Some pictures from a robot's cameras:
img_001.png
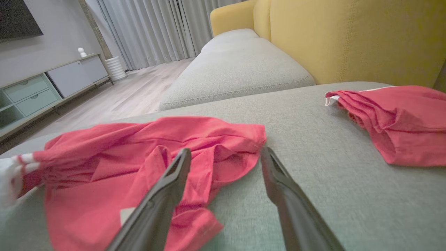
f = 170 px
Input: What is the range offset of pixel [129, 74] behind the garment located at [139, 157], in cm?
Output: About 312.1 centimetres.
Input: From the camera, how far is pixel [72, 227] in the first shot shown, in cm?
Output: About 16.2 centimetres.
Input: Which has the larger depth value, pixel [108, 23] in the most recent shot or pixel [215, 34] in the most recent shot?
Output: Pixel [108, 23] in the most recent shot.
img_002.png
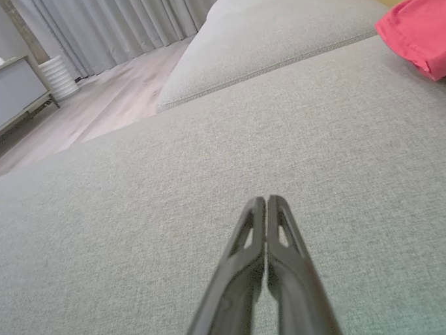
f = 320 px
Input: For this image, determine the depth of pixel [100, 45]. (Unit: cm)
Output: About 386.4 centimetres.
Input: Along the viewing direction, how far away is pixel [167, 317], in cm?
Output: About 18.7 centimetres.
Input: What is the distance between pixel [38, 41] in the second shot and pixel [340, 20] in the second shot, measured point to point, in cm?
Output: About 347.0 centimetres.
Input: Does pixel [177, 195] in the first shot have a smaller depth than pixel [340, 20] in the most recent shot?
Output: Yes.
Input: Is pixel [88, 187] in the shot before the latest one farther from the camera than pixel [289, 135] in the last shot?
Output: No.
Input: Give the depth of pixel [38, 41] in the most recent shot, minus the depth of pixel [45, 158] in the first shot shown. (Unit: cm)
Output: 311.8 centimetres.
